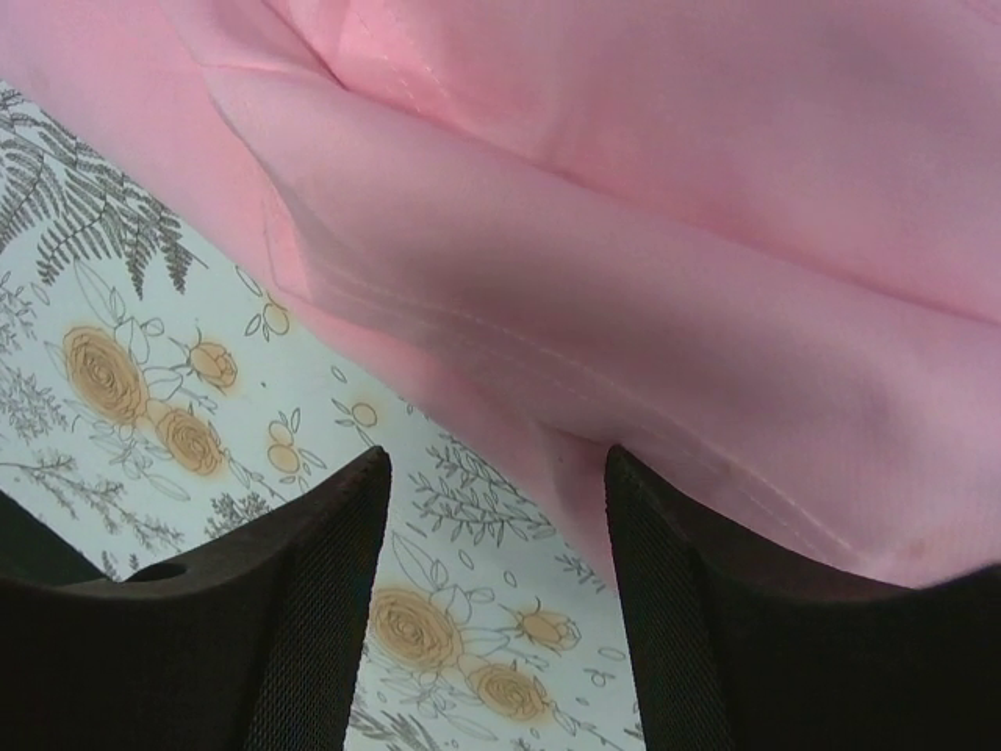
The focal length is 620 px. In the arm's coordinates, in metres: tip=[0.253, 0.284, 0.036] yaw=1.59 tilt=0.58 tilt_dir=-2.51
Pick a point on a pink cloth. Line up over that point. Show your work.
Pink cloth: pixel (690, 233)
Spot straight below the gripper: (515, 435)
Offset right in the picture ≈ 0.039 m
Offset up in the picture ≈ 0.054 m
Picture right, in the arm's axes = (cos(yaw), sin(yaw)) = (cos(1.59), sin(1.59)) = (-0.019, 1.000)
Picture up, in the arm's axes = (-sin(yaw), cos(yaw)) = (-1.000, -0.019)
Move = offset right · picture right + offset up · picture up = 0.039 · (-0.019, 1.000) + 0.054 · (-1.000, -0.019) = (-0.055, 0.038) m
New position = tip + move = (0.253, 0.284) + (-0.055, 0.038) = (0.198, 0.322) m
Distance to move = √((-0.055)² + 0.038²) = 0.067 m
Lined up before moving (within 0.02 m)? 0.067 ≥ 0.02, so no
